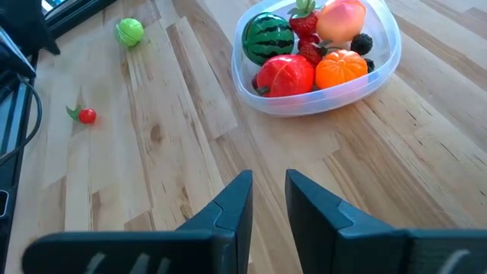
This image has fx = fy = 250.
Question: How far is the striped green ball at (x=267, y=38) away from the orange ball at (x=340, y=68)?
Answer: About 9.2 centimetres.

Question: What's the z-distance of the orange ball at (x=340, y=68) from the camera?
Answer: Roughly 25.8 centimetres from the viewpoint.

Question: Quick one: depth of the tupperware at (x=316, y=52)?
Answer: Close to 28.1 centimetres.

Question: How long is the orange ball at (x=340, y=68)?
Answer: Approximately 5.3 centimetres.

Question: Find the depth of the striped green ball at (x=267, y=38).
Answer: 28.9 centimetres or so.

